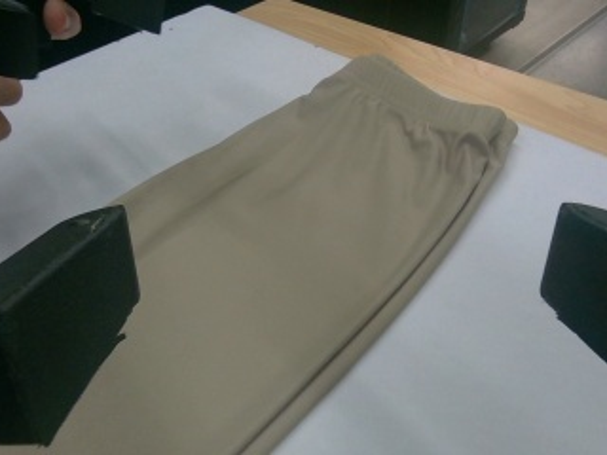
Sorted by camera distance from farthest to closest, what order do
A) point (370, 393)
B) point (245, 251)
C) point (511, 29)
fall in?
1. point (511, 29)
2. point (245, 251)
3. point (370, 393)

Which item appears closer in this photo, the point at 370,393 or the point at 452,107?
the point at 370,393

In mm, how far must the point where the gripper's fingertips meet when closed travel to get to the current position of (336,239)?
122

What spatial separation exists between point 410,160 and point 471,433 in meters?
0.17

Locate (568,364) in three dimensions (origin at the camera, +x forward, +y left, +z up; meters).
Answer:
(0.176, -0.115, -0.060)

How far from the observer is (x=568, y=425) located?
16.1 cm

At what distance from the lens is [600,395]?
16.7 cm

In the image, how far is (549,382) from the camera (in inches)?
6.79

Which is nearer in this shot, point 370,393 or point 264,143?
point 370,393

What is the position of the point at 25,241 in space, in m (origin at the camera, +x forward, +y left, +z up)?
(0.266, 0.178, -0.009)

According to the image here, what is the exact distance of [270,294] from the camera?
0.21 meters

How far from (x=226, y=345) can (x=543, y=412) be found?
0.14 metres

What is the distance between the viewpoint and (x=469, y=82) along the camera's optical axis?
1.228 feet

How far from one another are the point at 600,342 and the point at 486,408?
11.3 cm

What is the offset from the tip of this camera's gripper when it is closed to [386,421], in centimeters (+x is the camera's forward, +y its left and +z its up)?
(5.8, -2.4, -7.4)

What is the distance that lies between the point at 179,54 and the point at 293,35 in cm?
13.5

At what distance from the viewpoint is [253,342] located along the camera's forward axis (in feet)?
0.65

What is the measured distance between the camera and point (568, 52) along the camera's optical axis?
166.6 centimetres

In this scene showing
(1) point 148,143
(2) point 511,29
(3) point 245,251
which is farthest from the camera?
(2) point 511,29

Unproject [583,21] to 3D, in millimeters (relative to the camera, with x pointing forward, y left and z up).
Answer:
(1824, -1264, 930)

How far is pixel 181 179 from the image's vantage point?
288mm

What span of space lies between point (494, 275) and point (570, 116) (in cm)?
19.9

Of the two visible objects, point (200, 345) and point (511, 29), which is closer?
point (200, 345)

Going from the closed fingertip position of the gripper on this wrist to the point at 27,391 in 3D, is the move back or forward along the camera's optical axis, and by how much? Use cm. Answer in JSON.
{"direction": "back", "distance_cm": 5.6}

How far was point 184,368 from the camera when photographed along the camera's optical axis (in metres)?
0.19

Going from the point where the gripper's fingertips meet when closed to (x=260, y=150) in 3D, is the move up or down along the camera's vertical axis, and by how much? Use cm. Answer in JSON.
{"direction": "up", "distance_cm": 6.2}

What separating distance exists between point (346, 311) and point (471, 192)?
0.359ft
